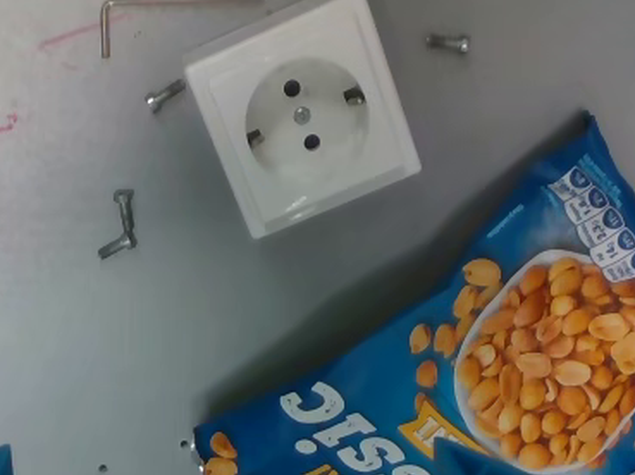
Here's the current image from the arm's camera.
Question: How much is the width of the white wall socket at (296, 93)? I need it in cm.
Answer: 5.1 cm

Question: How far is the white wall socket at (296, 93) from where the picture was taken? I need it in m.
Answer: 0.300 m

